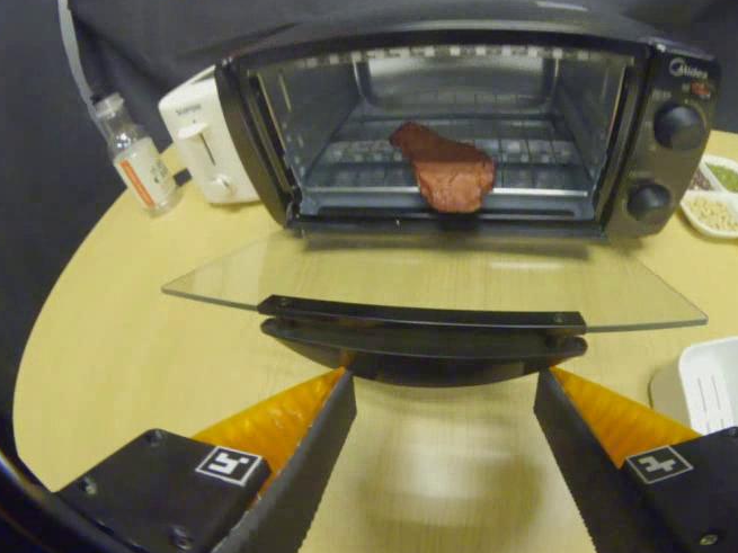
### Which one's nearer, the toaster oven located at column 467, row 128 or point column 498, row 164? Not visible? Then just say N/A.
Point column 498, row 164

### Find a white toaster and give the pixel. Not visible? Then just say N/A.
column 202, row 140

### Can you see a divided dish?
Yes

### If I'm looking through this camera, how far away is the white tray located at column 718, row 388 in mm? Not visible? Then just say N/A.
Roughly 140 mm

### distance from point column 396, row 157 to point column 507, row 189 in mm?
Roughly 114 mm

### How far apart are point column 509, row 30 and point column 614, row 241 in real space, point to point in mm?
Roughly 224 mm

